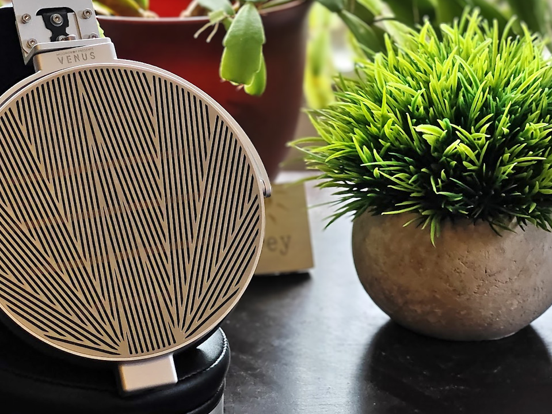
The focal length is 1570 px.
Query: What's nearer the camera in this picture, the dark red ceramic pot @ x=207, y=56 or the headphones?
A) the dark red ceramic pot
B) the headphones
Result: B)
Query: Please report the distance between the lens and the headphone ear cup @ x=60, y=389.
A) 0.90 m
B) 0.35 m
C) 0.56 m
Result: C)
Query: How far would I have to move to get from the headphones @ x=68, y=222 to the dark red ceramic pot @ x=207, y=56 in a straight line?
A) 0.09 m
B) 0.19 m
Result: B)
